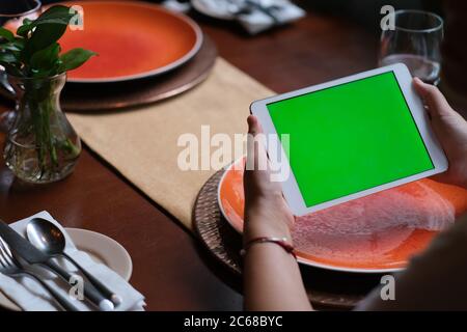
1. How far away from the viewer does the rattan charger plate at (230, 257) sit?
Somewhere near 138.5 cm.
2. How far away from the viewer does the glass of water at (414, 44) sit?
Somewhere near 174.8 cm.
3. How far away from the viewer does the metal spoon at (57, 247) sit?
Somewhere near 137.4 cm.
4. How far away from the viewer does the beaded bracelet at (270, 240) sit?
Somewhere near 131.0 cm.
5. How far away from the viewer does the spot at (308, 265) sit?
Somewhere near 134.9 cm.
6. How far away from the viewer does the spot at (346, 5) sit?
Somewhere near 225.2 cm.
